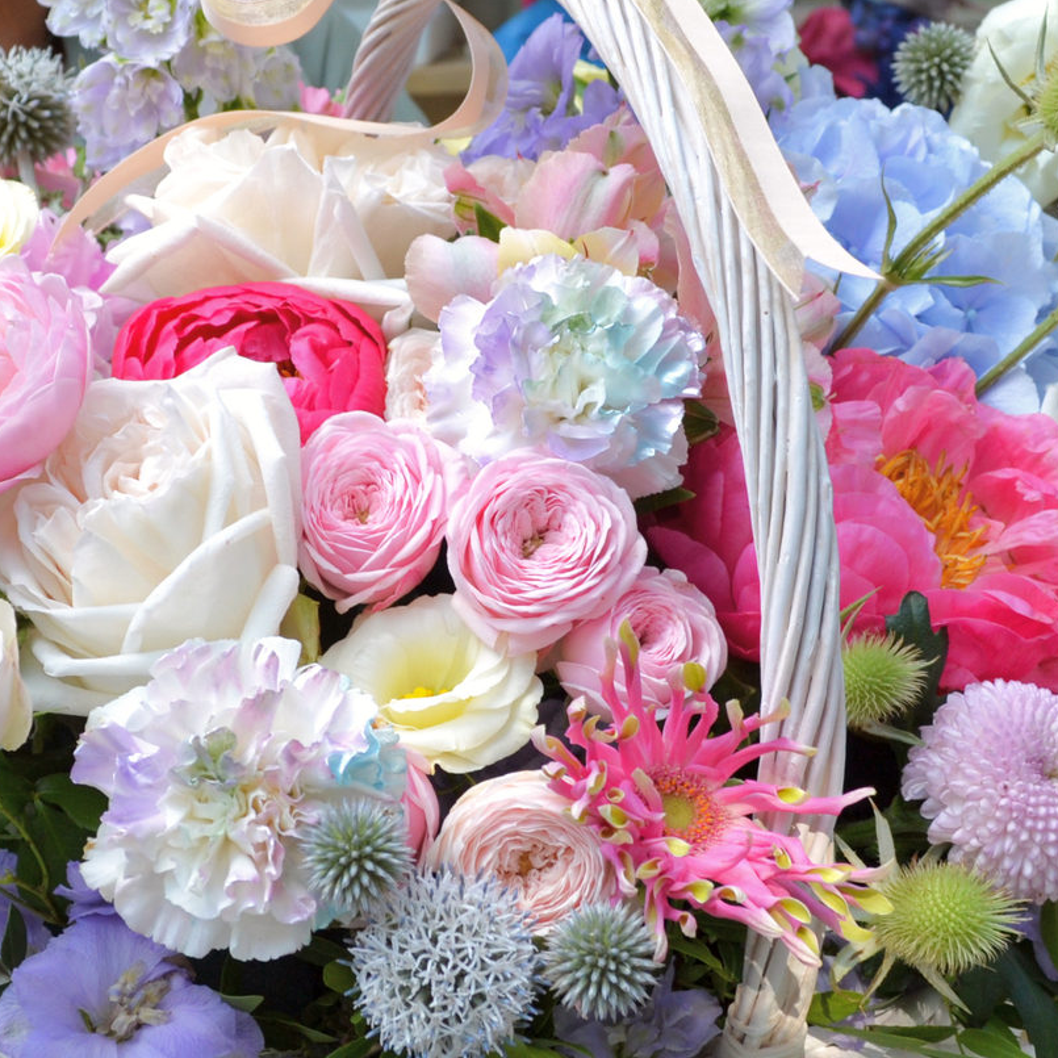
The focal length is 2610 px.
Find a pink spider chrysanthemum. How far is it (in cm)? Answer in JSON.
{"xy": [699, 812], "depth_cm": 72.2}
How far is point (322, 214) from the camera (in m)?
0.836
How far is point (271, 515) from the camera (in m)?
0.736
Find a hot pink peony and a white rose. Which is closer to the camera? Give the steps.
Hot pink peony: at (933, 530), depth ≈ 81.7 cm
White rose: at (147, 530), depth ≈ 73.2 cm
Comparison: 73.2 < 81.7
Closer: white rose
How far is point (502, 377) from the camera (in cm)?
75.1
